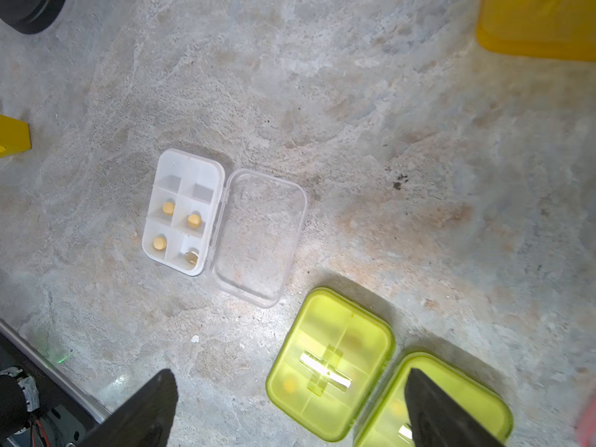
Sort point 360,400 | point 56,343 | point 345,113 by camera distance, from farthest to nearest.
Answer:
point 56,343
point 345,113
point 360,400

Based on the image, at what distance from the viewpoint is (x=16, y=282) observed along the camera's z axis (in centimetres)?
28.9

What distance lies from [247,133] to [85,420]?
0.335m

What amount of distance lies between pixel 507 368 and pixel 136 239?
1.078 feet

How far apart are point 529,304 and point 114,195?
1.200 ft

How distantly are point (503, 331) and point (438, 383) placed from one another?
0.057 meters

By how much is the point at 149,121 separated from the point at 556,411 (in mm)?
388

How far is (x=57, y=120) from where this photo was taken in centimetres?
27.3

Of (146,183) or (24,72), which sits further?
(24,72)

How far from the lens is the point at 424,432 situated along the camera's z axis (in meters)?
0.081

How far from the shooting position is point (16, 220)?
289mm

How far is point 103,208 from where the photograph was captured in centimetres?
25.9

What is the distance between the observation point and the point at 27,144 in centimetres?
28.0

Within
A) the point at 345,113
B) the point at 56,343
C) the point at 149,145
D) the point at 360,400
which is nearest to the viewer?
the point at 360,400

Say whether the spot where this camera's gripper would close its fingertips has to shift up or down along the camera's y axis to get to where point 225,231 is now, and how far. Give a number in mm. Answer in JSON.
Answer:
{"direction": "up", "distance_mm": 48}

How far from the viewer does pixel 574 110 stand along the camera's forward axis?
0.171m

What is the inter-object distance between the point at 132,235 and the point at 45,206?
0.128 meters

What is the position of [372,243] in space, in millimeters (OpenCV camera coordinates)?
(57, 15, 197)

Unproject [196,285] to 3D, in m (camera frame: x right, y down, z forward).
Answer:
(-0.098, 0.056, 0.233)

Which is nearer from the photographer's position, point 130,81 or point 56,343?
point 130,81

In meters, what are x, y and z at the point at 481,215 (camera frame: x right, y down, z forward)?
(0.127, -0.004, 0.181)

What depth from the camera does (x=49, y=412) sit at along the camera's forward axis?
0.849 feet

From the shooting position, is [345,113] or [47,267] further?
[47,267]

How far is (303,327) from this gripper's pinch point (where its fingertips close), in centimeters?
9.6

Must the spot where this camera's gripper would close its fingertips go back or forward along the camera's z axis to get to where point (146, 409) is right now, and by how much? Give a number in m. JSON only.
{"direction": "back", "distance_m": 0.025}

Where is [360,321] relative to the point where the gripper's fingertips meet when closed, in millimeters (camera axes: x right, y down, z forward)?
(48, 10, 86)

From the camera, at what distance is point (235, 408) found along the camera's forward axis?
0.221m
